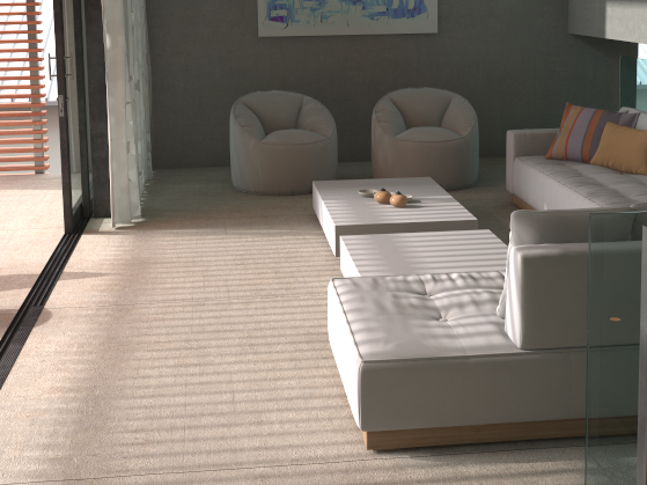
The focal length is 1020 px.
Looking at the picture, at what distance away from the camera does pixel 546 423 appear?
395cm

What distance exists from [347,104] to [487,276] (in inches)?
210

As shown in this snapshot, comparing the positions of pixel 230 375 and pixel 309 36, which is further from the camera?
pixel 309 36

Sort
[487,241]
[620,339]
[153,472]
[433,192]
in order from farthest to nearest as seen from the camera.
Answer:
1. [433,192]
2. [487,241]
3. [153,472]
4. [620,339]

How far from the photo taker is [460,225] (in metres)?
6.40

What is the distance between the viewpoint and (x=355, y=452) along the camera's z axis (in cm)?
392

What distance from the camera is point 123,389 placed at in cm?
454

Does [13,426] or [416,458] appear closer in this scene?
[416,458]

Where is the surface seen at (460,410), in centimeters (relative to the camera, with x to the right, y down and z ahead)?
(50, 61, 385)

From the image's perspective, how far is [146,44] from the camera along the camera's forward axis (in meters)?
9.28

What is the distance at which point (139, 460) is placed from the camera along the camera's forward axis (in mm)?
3890

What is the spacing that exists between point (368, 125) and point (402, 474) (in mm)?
6384

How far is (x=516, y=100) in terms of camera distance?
992 cm

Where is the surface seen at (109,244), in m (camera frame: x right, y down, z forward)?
(-1.44, 0.01, 6.96)

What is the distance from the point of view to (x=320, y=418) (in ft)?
13.8

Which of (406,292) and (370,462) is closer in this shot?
(370,462)

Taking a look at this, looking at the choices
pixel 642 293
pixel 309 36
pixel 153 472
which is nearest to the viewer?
pixel 642 293

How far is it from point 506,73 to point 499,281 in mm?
5642

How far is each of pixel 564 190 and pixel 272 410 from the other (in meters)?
3.11

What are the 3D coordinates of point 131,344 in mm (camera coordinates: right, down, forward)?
(-934, 488, 5080)

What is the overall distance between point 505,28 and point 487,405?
21.5 ft

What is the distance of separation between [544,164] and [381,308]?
3471mm

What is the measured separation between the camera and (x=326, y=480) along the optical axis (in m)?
3.71
